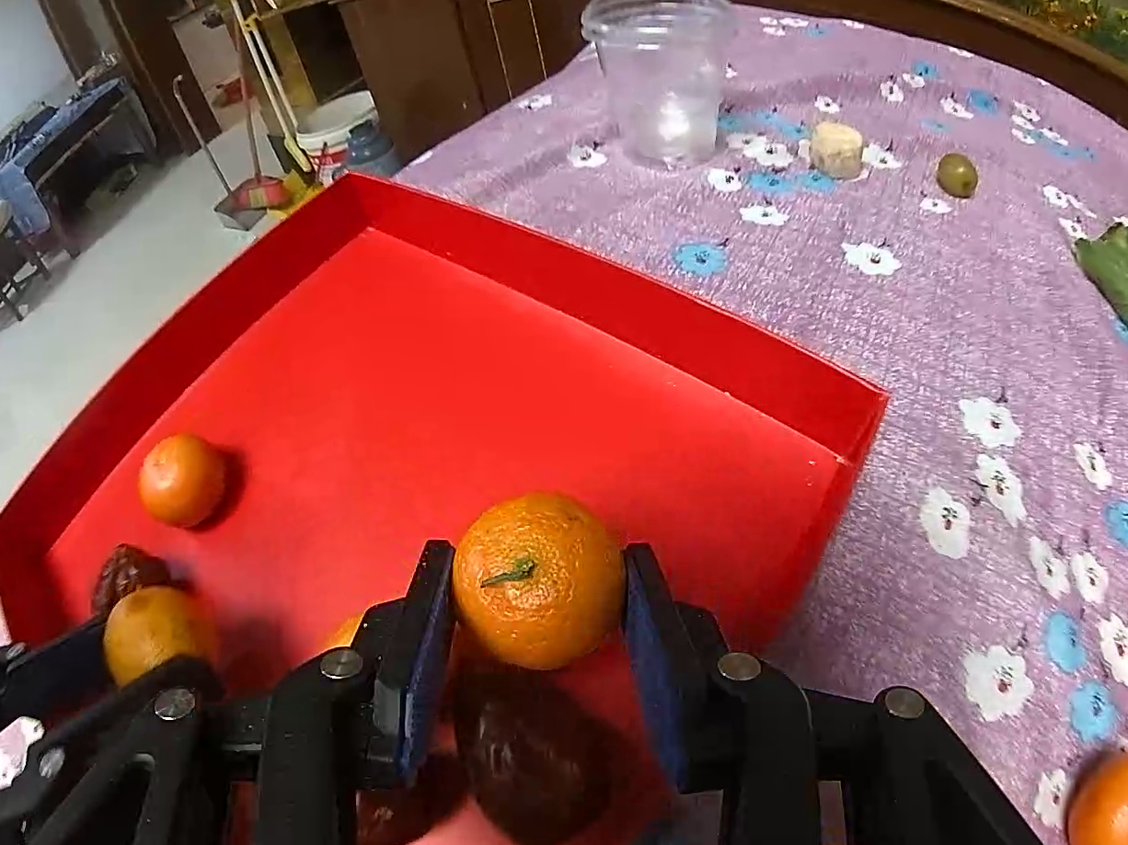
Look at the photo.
1. Tearing strips off a print of this image starting at its bottom, which of the mandarin at (538, 565) or the beige chunk at (834, 142) is torn away first?
the mandarin
2. A list of the two items meant to run from left to right was accidentally written right to left. Which item heads that mistaken list, the beige chunk at (834, 142) or the mandarin at (538, 565)?
the beige chunk
3. Is the right half of the image free of the beige chunk at (834, 142)?
no
